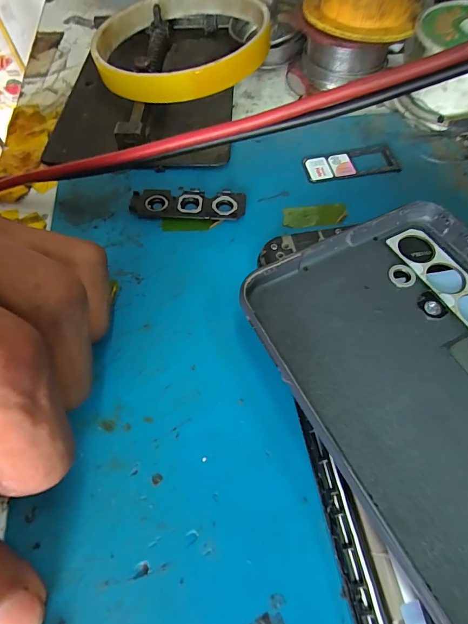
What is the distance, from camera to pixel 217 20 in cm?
18.5

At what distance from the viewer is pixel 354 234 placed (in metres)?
0.110

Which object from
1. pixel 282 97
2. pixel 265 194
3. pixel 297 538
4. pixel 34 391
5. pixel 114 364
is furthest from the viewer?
pixel 282 97

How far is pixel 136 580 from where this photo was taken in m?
0.080

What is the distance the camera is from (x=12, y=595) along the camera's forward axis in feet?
0.235

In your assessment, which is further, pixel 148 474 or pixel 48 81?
pixel 48 81

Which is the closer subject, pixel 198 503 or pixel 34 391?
pixel 34 391

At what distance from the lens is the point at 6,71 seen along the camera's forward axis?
1133 mm

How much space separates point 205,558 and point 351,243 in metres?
0.095

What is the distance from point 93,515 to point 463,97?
201 millimetres

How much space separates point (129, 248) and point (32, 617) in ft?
0.331

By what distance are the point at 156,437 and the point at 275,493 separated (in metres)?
0.034

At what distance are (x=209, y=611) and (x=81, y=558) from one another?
0.104 ft

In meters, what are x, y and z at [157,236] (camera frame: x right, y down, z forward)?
(-0.028, -0.027, 0.126)

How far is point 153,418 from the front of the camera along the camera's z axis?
3.78 inches

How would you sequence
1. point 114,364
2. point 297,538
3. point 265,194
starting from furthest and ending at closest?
point 265,194
point 114,364
point 297,538

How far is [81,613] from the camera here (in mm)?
77

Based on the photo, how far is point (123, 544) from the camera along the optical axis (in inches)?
3.25

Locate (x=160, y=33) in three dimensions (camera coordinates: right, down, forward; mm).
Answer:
(-38, -144, 180)

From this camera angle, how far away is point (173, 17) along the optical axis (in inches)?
7.30

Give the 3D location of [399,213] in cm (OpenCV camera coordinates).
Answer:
(5.3, -3.2, 11.2)
